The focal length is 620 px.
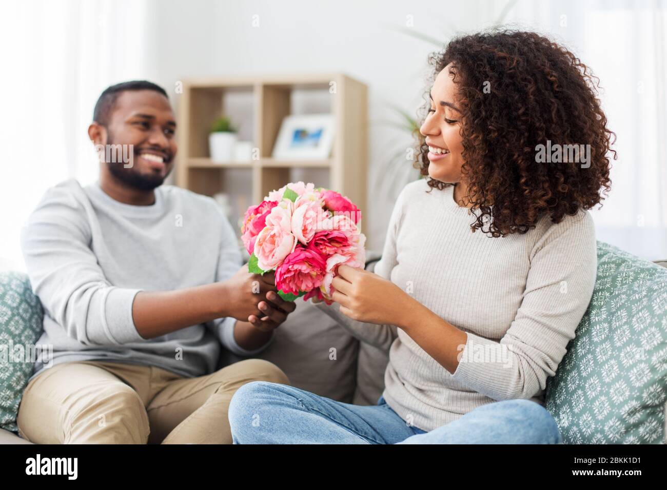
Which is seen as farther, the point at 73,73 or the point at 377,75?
the point at 377,75

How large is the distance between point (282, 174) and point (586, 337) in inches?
96.4

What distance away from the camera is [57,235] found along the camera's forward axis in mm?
1652

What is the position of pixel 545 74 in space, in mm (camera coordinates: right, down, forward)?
(464, -374, 1347)

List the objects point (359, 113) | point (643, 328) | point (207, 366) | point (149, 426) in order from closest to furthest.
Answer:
point (643, 328), point (149, 426), point (207, 366), point (359, 113)

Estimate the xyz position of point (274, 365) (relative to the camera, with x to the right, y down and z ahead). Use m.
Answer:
(-0.16, 0.34, 1.71)

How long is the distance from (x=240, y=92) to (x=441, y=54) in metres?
2.19

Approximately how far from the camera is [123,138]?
6.16 ft

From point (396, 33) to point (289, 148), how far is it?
2.96 feet

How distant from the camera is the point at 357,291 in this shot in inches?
51.7

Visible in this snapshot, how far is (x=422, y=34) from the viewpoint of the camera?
3428 mm

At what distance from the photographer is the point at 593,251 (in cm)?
133

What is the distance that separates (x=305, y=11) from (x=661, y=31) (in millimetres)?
1875

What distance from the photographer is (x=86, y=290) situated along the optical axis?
1568 millimetres

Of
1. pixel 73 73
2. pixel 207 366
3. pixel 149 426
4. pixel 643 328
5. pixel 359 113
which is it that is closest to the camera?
pixel 643 328

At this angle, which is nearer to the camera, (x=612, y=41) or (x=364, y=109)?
(x=612, y=41)

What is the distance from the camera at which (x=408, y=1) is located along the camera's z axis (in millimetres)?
3438

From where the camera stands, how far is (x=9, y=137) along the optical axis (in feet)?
7.43

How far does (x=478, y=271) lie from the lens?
139 cm

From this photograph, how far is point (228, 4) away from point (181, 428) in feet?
9.66

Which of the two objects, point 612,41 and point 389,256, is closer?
point 389,256

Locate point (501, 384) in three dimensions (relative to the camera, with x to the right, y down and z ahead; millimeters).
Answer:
(344, 286, 1261)

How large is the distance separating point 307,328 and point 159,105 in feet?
2.76
